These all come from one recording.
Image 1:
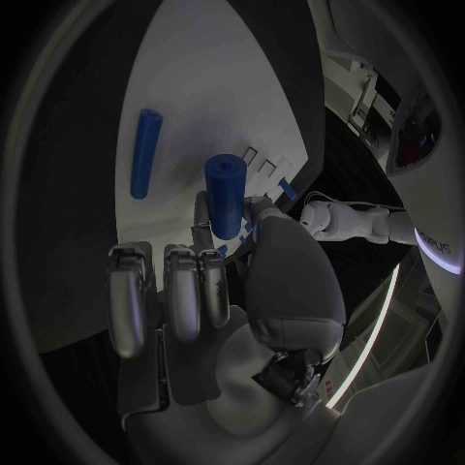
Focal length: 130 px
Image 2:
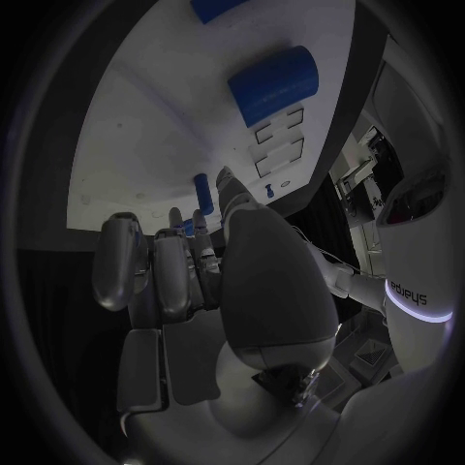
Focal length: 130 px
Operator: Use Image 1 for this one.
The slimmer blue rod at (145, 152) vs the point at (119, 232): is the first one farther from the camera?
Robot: Nope
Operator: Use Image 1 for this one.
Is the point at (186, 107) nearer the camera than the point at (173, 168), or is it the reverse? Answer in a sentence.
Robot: It looks like the point at (186, 107) is nearer.
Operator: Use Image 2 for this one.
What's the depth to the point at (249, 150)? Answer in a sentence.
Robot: I'd estimate 0.149 m.
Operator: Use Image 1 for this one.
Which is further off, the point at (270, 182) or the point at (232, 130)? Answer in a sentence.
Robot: That would be the point at (270, 182).
